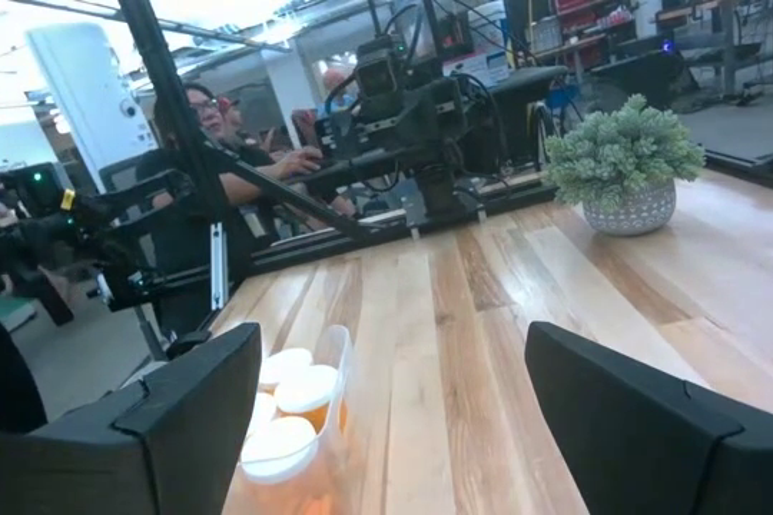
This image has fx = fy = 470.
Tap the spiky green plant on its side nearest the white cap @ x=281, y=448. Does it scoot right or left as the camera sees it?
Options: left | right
right
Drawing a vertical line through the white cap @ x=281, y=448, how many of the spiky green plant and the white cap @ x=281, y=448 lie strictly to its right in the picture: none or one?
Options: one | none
one
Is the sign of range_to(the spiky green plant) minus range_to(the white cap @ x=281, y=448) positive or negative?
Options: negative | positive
positive
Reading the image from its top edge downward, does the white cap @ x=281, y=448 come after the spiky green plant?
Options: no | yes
yes
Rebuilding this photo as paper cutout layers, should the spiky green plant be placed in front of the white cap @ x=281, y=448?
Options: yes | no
no
